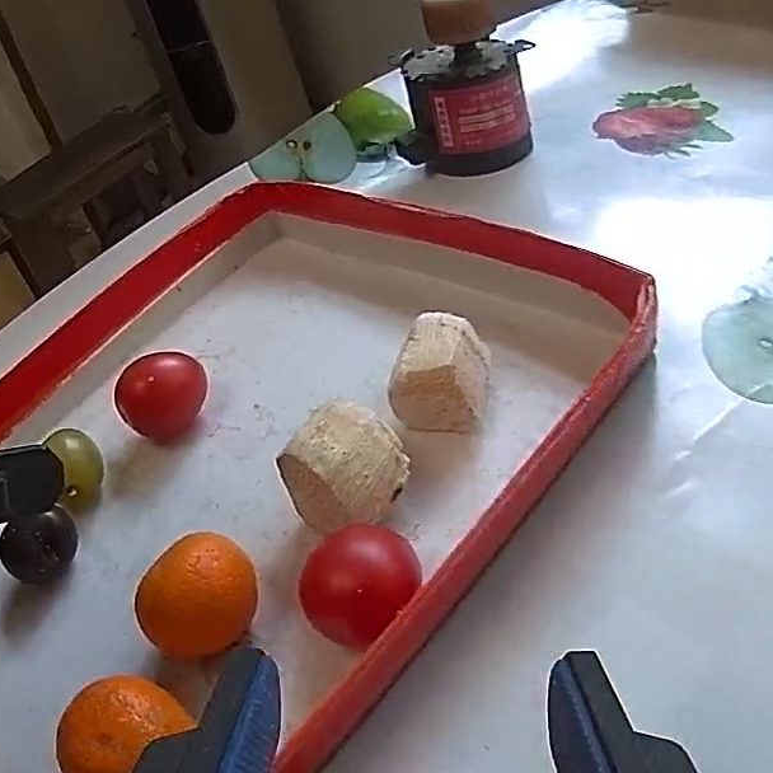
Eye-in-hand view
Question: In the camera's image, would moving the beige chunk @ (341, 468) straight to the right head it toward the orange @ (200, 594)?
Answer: no

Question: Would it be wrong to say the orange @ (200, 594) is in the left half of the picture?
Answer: no

